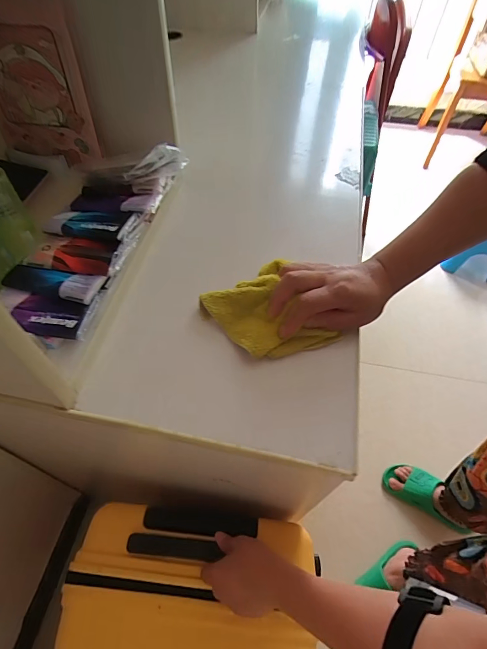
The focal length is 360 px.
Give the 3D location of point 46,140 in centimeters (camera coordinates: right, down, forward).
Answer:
(-28.5, -26.4, 51.5)

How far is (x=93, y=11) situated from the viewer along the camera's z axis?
37.6 centimetres

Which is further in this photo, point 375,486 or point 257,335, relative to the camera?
point 375,486

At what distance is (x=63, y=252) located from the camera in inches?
16.05

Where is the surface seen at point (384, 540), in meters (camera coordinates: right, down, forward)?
(0.404, 0.623, 1.033)

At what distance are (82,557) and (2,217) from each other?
464 millimetres

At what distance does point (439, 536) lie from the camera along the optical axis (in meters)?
1.02

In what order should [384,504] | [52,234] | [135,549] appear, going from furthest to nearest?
[384,504]
[135,549]
[52,234]

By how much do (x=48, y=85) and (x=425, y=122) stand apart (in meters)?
2.40

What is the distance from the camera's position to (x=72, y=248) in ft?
1.34

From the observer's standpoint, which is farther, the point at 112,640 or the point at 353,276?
the point at 112,640

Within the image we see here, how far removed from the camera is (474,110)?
2.20 metres

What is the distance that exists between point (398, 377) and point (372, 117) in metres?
0.84

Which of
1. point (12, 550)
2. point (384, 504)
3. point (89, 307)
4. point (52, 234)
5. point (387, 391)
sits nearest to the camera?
point (89, 307)

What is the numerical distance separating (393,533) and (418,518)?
86 mm

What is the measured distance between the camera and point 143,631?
17.82 inches

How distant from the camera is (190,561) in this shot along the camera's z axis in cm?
49.3

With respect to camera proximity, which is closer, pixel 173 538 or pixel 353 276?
pixel 353 276

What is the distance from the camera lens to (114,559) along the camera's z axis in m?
0.49

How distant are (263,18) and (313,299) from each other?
105.4cm

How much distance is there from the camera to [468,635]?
0.880 feet

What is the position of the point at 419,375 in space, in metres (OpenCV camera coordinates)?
(0.632, 0.187, 1.318)

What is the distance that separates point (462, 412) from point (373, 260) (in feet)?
3.45
